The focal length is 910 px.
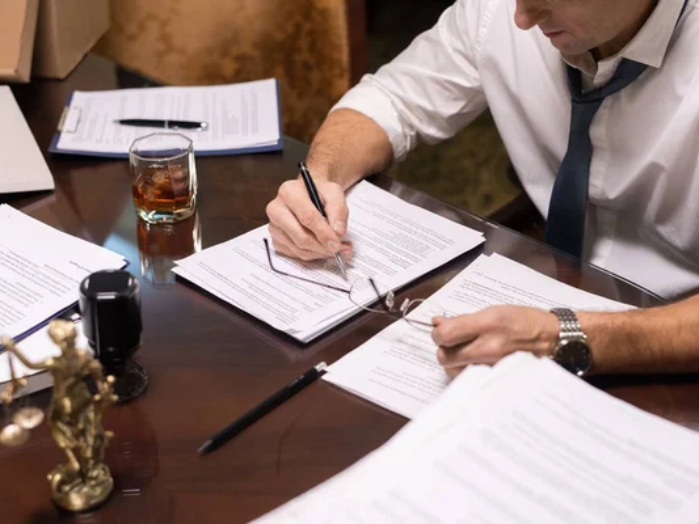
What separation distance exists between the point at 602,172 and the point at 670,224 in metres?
0.13

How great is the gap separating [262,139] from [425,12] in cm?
253

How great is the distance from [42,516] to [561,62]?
3.39 feet

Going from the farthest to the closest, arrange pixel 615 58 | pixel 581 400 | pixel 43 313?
pixel 615 58, pixel 43 313, pixel 581 400

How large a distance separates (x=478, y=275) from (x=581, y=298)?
13 cm

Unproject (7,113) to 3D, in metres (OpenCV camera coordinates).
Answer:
(-0.59, -0.26, 1.58)

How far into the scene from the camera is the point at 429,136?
1646mm

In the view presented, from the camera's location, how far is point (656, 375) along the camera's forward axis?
101cm

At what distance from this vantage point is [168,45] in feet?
6.78

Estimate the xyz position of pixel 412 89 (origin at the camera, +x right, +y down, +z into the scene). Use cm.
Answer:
(11, -31, 162)

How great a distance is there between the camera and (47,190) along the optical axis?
1398mm

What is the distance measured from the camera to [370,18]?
12.4 feet

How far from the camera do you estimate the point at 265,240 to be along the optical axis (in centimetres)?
125

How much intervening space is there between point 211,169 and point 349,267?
385 mm

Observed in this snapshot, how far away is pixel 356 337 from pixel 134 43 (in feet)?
4.18

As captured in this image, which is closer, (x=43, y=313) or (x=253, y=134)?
(x=43, y=313)

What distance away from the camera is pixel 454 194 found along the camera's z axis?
2799 mm

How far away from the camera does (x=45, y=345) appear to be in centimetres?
103

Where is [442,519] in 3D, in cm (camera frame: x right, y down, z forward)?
(8, 21, 74)

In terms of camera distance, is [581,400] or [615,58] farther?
[615,58]

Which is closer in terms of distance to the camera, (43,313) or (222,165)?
(43,313)

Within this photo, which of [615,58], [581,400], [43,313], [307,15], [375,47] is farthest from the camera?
[375,47]

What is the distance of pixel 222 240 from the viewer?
127cm
